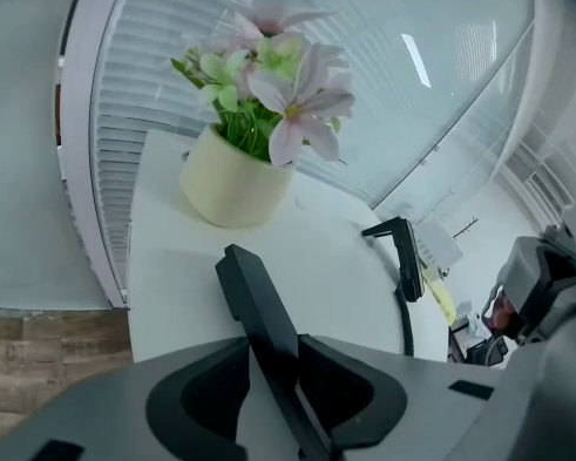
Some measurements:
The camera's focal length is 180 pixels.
Compare the depth of the flowerpot at <234, 183> and the worktop at <350, 270>; which is closer to the camera?
flowerpot
When you look at this photo, can you tell me which of the two, the point at <353, 289> or the point at <124, 222>, is positioned farther away from the camera that took it?
point at <124, 222>
Who's closer to the camera, the point at <289, 190> or the telephone handset at <253, 295>?
telephone handset at <253, 295>
Give me the depth of the point at <280, 180>. Answer in m. Digits only.
0.190
Which one is closer to the lens, the point at <288, 149> or the point at <269, 244>, in this image?
point at <288, 149>
